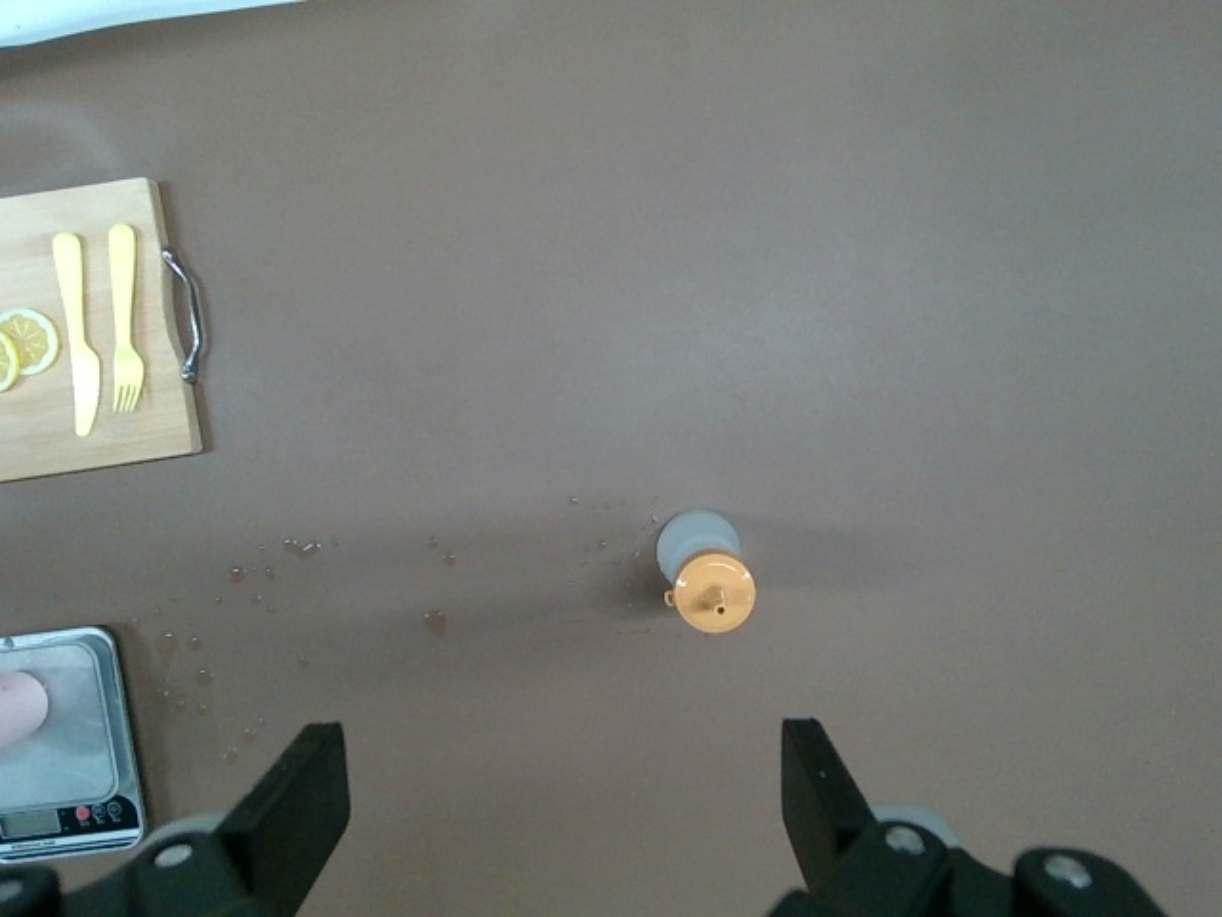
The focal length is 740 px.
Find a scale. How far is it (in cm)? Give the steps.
Location: (69, 782)
Edge pixels: (47, 634), (74, 852)
Apparent size = sqrt((74 - 47)^2 + (852 - 634)^2) = 220 px
Actual size ≈ 19.9 cm
Depth = focal length * actual size / apparent size = 740 * 19.9 / 220 = 66.9 cm
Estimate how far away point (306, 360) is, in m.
0.65
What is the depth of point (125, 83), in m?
0.64
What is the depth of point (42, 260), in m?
0.63
